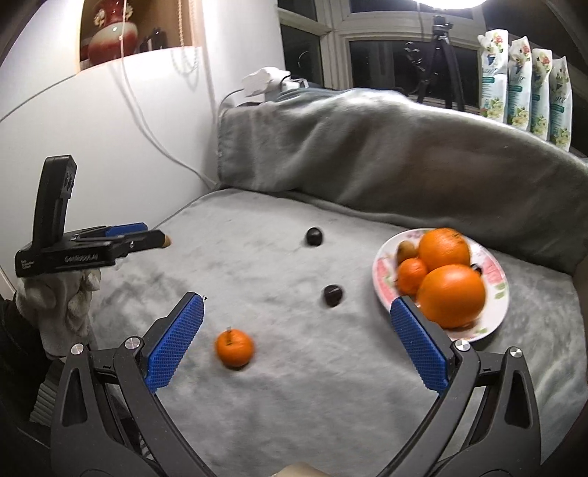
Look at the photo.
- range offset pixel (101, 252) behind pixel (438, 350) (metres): 0.068
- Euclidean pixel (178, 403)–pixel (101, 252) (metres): 0.154
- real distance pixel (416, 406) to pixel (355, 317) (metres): 0.117
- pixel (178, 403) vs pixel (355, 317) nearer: pixel (178, 403)
